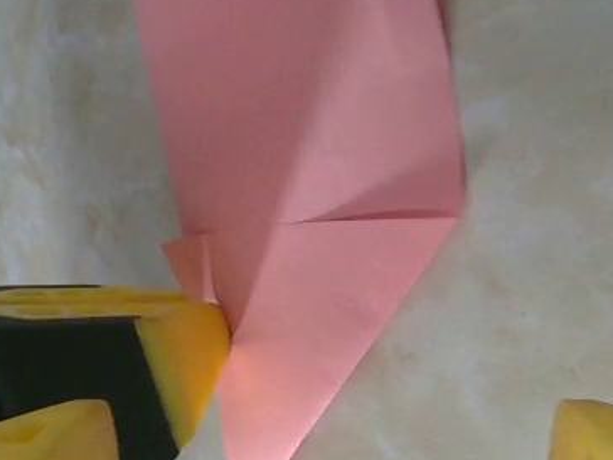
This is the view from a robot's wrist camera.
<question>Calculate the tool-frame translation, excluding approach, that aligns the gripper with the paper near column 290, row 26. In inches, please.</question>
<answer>left 0.4 in, up 1.4 in</answer>
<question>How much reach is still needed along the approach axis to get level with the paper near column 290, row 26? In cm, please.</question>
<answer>about 9.7 cm</answer>
